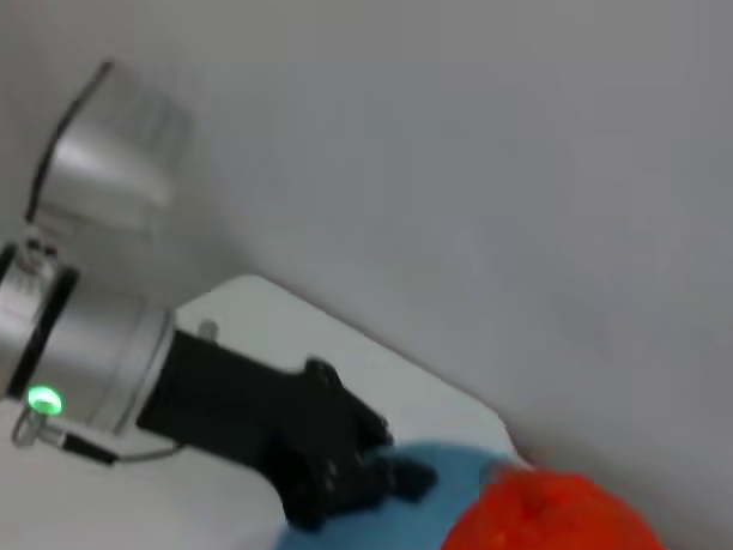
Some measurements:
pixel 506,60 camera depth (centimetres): 40.2
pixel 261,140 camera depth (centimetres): 63.4
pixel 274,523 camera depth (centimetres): 51.4
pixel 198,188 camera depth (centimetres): 77.0
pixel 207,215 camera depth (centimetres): 78.7
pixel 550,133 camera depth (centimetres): 40.6
